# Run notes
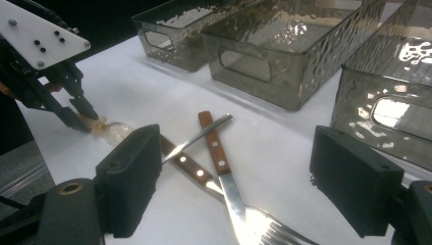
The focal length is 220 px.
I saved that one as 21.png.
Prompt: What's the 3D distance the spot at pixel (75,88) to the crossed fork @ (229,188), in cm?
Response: 24.1 centimeters

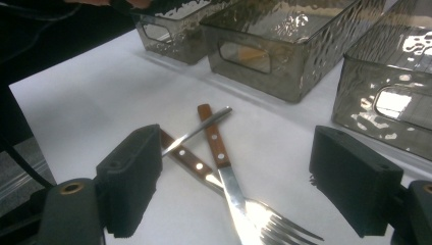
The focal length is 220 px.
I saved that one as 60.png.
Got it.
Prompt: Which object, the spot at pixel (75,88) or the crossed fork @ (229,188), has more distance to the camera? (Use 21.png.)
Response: the spot at pixel (75,88)

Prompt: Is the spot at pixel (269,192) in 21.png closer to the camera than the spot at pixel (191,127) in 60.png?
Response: yes

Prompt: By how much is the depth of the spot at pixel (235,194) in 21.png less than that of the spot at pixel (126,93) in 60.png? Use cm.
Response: 15.1 centimeters

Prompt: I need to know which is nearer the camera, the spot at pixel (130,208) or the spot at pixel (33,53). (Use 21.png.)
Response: the spot at pixel (130,208)

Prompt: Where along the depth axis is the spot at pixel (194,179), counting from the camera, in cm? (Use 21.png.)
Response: 22.0 centimeters

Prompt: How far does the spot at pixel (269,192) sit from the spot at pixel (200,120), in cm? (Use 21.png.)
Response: 11.9 centimeters

